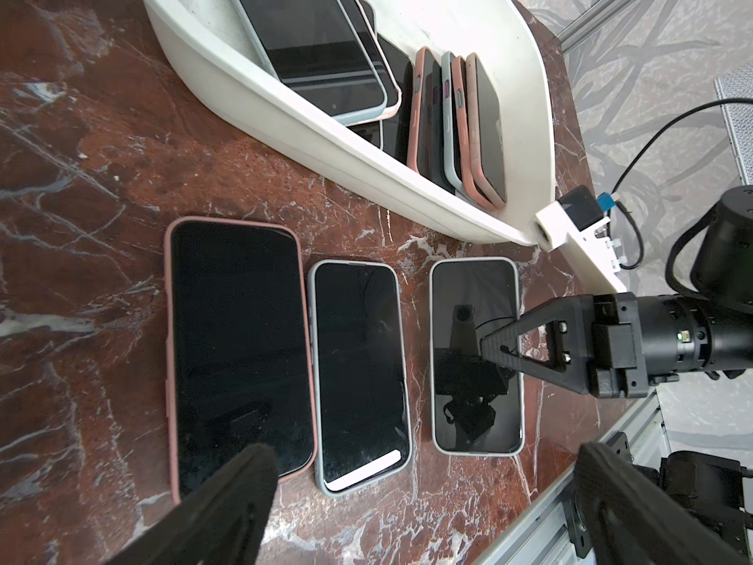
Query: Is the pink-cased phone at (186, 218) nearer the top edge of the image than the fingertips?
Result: Yes.
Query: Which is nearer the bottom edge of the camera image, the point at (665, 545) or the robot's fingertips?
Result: The point at (665, 545).
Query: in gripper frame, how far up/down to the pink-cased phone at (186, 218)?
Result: Up by 3.6 cm.
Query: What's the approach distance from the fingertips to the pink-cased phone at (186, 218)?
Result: Roughly 11.5 cm.
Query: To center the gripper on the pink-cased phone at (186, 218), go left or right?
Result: Left.
